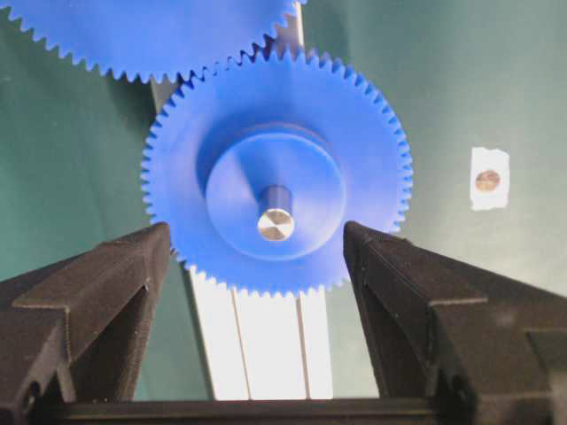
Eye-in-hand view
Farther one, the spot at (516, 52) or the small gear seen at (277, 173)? That's the spot at (516, 52).
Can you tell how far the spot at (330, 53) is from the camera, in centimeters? Roughly 23.9 cm.
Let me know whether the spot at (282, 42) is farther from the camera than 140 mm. yes
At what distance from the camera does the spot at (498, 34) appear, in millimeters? I'd say 235 mm.
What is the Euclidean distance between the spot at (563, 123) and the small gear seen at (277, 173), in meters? Somewhere around 0.144 m.
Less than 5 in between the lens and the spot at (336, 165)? no
